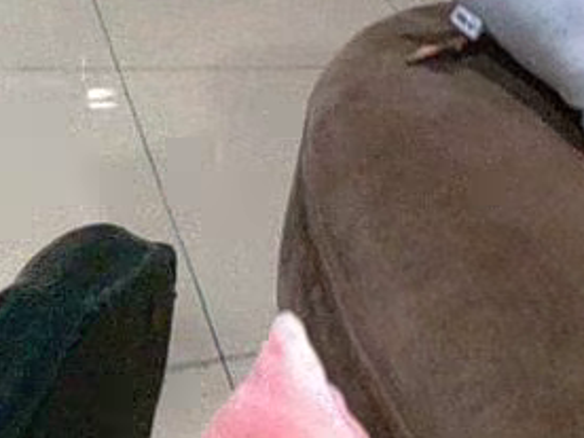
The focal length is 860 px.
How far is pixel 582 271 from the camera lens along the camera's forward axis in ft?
1.614

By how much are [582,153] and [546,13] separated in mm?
99

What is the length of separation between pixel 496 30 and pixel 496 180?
13.5 cm

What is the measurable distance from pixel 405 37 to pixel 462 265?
282 mm

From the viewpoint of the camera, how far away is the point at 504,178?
21.61 inches

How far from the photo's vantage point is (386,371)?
0.472 m

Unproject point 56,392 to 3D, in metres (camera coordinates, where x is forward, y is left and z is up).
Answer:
(0.070, 0.018, -0.013)

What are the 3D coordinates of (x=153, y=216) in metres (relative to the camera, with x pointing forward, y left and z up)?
(1.079, 0.165, 0.003)

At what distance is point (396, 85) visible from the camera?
63.5 cm

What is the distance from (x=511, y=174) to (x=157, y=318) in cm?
48.0

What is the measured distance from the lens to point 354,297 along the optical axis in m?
0.515

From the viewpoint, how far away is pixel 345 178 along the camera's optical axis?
575 millimetres

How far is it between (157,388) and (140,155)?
1.085 meters

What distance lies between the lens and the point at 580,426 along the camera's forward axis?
422 mm

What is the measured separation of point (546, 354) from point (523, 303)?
0.035 m

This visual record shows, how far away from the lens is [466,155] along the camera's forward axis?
565mm

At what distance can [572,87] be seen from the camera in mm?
564

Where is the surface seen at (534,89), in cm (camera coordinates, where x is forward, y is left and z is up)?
(62.8, -18.3, 9.7)
